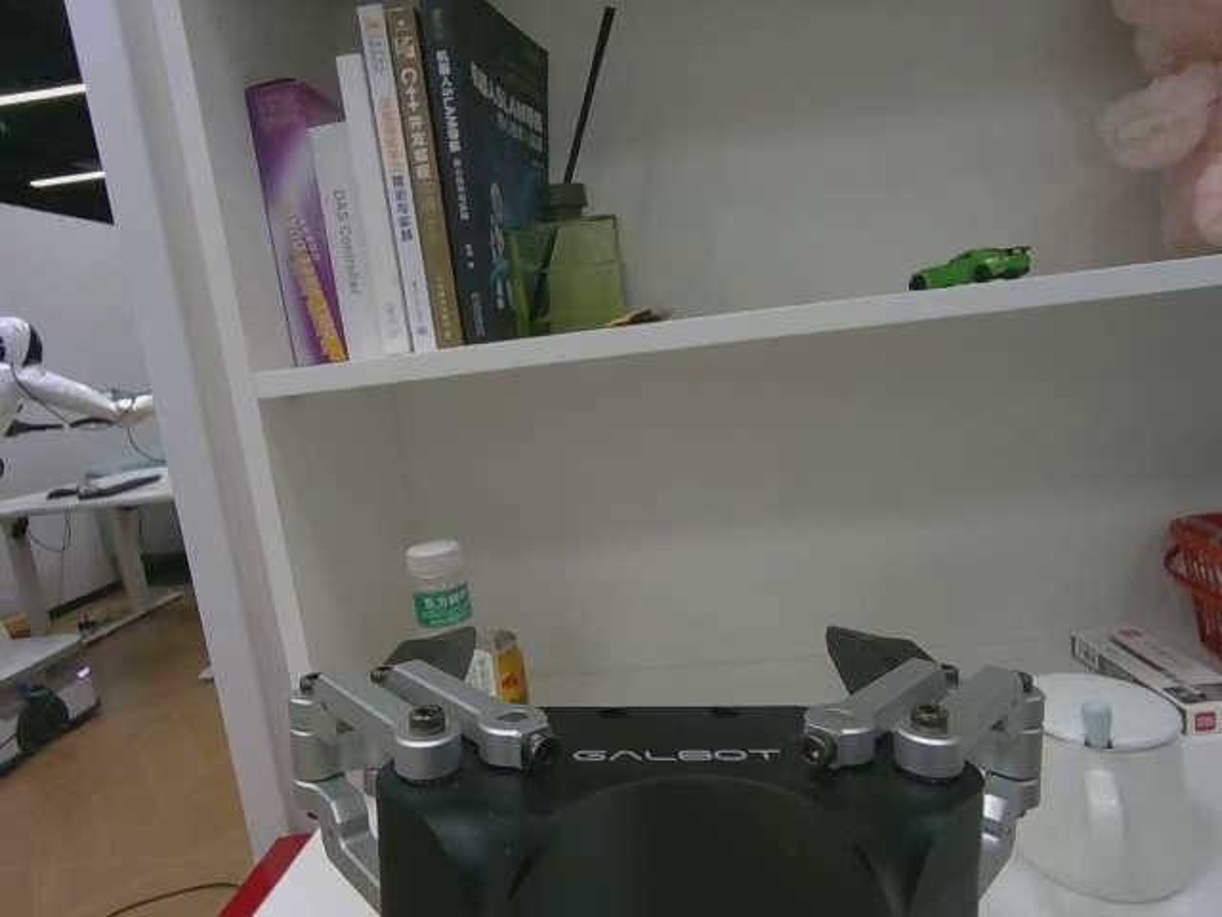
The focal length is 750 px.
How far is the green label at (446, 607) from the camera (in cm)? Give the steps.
Physical size ≈ 3.7 cm
Opposite edges: (417, 613), (468, 603)
Apparent size = sqrt((468 - 417)^2 + (613 - 603)^2) = 52 px
Distance from the camera = focal length * physical size / apparent size = 750 * 3.7 / 52 = 53.4 cm
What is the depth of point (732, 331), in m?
0.477
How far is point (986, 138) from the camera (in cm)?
65.9
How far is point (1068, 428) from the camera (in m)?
0.698
